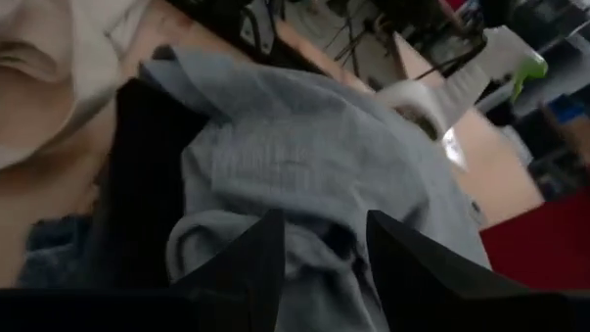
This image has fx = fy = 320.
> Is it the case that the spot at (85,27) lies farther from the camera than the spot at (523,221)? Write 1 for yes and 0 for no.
0
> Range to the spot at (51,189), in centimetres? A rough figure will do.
The camera is 22 centimeters from the spot at (51,189).
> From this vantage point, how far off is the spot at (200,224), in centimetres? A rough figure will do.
Depth: 12 centimeters.
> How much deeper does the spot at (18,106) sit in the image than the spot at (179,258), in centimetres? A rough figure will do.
That's about 10 centimeters.
